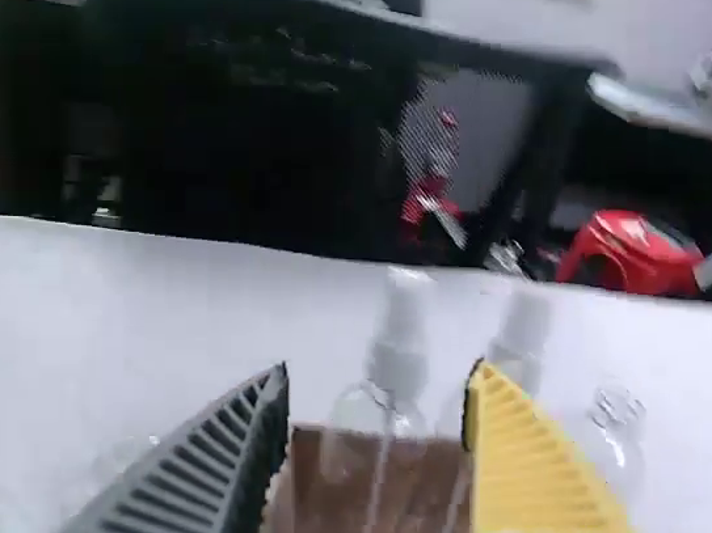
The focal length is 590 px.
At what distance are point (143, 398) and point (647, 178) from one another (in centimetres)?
221.2

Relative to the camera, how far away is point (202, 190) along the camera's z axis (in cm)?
77.0

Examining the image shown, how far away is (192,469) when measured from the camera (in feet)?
0.30

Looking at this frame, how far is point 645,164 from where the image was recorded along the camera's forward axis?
7.169 feet

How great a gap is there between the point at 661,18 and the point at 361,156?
220.0 centimetres

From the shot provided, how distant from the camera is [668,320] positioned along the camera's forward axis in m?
0.67

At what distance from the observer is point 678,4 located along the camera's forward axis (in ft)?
7.75

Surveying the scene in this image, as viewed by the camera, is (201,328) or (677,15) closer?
(201,328)

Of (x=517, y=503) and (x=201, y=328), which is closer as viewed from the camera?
(x=517, y=503)

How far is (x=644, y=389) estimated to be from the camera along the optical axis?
1.799ft

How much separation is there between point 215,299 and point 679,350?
1.526 feet

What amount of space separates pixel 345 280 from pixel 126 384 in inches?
10.09

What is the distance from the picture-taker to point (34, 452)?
1.162ft

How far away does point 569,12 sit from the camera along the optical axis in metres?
2.36

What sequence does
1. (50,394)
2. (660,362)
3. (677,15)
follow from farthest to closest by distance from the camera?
(677,15), (660,362), (50,394)

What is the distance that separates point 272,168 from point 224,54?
154 millimetres

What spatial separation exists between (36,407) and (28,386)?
0.072 feet

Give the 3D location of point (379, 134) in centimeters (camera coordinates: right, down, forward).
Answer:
(2.9, -16.6, 73.8)

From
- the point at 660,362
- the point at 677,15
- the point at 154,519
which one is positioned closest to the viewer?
the point at 154,519

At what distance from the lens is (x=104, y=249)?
0.56 metres

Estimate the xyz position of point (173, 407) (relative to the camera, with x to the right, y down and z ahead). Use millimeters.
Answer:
(-127, 98, 410)

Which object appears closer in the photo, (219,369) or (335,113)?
(219,369)

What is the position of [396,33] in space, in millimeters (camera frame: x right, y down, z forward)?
(44, -256, 647)
